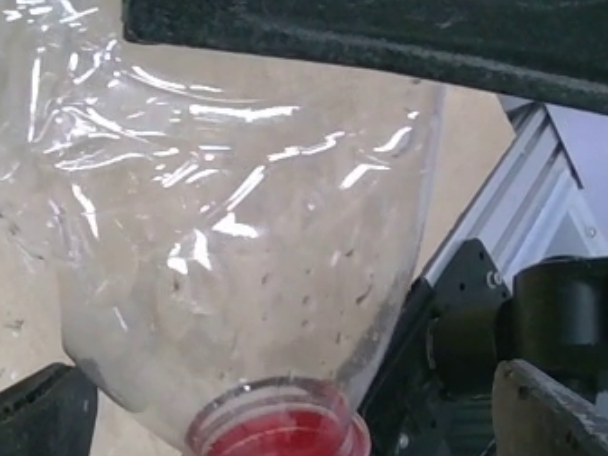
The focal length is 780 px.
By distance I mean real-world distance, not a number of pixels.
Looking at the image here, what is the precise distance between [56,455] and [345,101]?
0.075 meters

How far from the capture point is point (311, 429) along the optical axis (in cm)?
11.8

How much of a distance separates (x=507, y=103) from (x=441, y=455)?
1.151ft

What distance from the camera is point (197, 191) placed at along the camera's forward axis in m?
0.097

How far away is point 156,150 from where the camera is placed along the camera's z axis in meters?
0.093

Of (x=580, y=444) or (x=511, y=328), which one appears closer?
(x=580, y=444)

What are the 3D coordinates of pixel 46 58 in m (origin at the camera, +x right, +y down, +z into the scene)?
(-0.028, -0.018, 0.086)

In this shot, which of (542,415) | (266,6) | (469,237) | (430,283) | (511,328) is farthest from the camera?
(469,237)

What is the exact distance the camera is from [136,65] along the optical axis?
0.090m

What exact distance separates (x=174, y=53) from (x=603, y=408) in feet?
2.279

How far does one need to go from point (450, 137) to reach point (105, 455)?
0.376 meters

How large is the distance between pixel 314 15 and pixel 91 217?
1.40 inches

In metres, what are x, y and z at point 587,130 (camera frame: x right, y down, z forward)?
(0.269, -0.092, 0.731)

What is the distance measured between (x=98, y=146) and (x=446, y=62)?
0.042 metres

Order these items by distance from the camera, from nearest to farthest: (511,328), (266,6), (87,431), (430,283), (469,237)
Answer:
(266,6) < (87,431) < (511,328) < (430,283) < (469,237)

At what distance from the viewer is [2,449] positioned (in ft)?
0.349

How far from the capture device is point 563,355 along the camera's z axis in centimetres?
43.5

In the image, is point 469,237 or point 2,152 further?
point 469,237

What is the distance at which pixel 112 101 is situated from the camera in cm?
9.0

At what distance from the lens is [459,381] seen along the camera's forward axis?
510mm

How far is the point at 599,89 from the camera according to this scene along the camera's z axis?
9.4 cm

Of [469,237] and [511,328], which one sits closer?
[511,328]

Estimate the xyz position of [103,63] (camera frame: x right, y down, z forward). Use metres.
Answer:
(-0.022, -0.018, 0.088)
